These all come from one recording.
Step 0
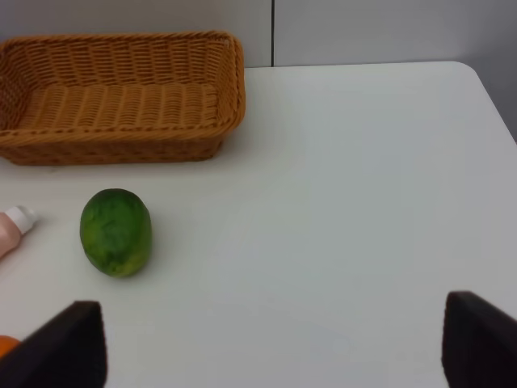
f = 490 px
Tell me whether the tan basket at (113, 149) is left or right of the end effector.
Horizontally, the tan basket at (113, 149) is offset from the gripper to the left.
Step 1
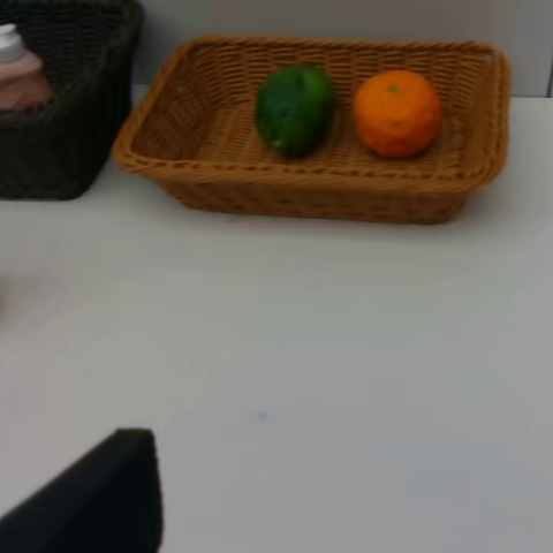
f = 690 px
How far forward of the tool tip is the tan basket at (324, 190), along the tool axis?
In the pointing direction, the distance still to close between the jaws and the tan basket at (324, 190) is 40.8 centimetres.
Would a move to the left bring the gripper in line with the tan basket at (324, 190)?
Yes
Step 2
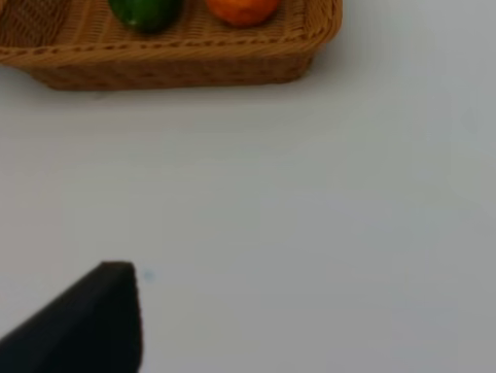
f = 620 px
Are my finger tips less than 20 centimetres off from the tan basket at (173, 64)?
No
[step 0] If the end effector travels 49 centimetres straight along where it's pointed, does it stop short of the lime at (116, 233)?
No
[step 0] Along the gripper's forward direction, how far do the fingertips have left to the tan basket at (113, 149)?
The along-axis distance from the fingertips to the tan basket at (113, 149) works out to 39.8 centimetres.
